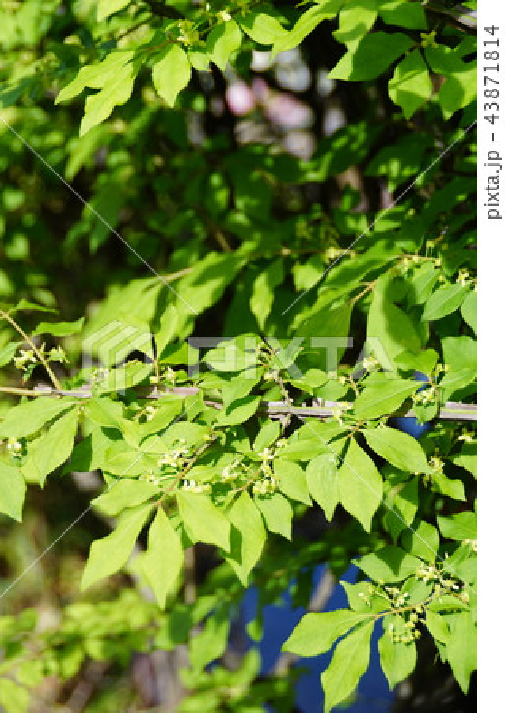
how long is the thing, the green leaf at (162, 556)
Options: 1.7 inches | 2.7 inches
1.7 inches
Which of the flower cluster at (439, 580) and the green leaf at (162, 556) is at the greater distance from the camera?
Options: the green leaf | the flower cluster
the flower cluster
